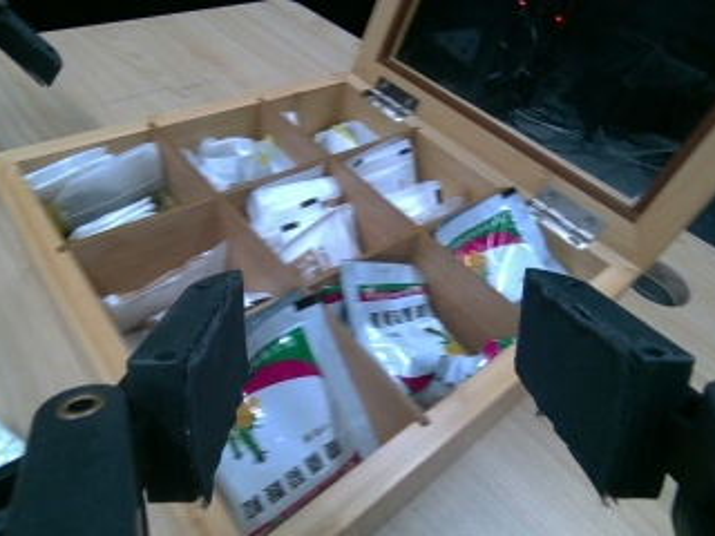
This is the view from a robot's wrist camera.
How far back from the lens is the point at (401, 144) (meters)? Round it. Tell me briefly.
About 0.30 m.

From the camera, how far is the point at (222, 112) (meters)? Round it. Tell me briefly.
Roughly 0.28 m from the viewpoint.

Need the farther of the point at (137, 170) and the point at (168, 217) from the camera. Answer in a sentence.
The point at (137, 170) is more distant.

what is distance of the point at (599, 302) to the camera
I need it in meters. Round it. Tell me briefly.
0.08 m or so.

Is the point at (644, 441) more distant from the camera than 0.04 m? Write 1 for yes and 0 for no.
1

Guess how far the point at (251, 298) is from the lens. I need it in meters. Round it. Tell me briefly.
Maybe 0.22 m.

